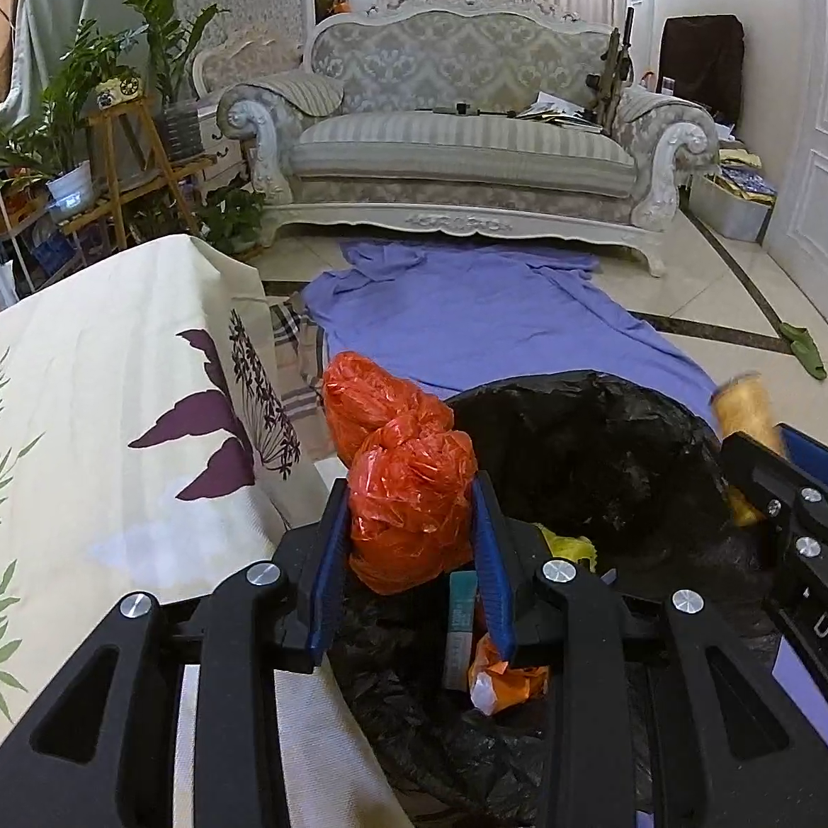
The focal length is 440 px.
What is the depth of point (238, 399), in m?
0.281
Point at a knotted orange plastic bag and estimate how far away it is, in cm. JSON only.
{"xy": [399, 445], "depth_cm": 11.6}
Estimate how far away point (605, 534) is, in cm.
31.0
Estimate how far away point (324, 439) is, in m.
0.958
